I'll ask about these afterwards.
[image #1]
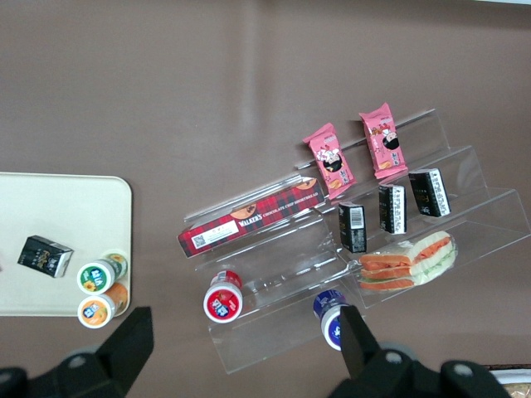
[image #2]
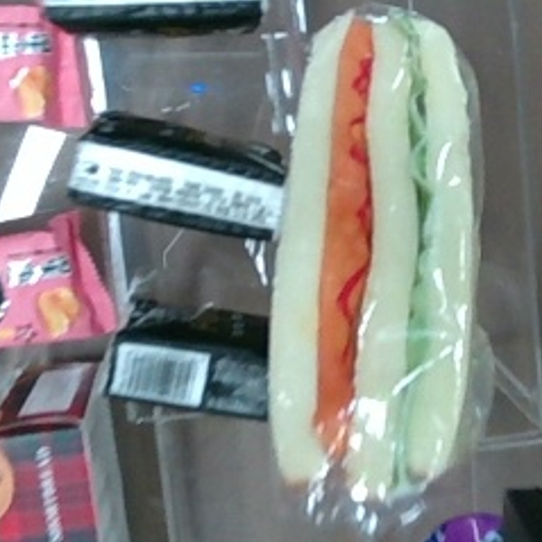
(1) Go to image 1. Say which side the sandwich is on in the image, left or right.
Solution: right
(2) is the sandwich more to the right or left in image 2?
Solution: right
